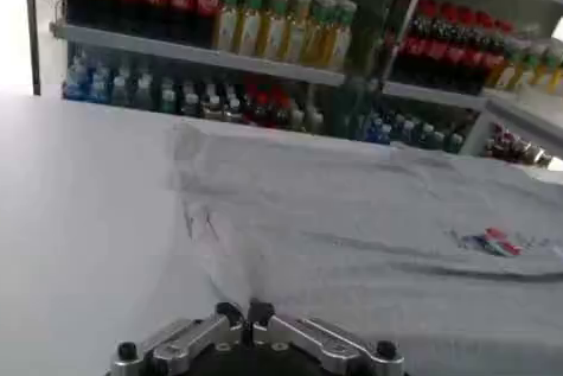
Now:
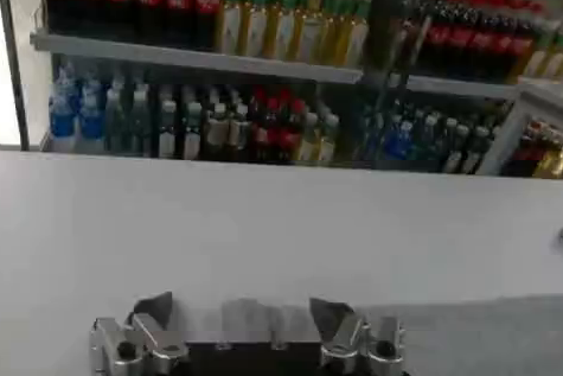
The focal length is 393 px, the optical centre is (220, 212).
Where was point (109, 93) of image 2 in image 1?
[116, 80]
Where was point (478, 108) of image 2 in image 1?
[453, 117]
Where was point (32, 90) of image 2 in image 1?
[48, 71]
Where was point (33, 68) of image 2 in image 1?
[51, 52]
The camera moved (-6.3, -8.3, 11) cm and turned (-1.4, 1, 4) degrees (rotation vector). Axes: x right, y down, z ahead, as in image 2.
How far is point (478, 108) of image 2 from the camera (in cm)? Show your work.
In image 1: (453, 117)
Lens distortion: small
Corrected for the turn = (453, 117) rotated by (1.4, -1, -4) degrees = (438, 92)
Disparity in x = 438 - 478 = -40 px
Pixels from centre = 438 - 220 = 218 px
Depth = (focal length * move right - pixels from centre * move ahead) / disparity = (393 * (-6.3) - 218 * 11) / (-40) = (-2475.9 - 2398) / (-40) = -4873.9 / (-40) = 121.8 cm
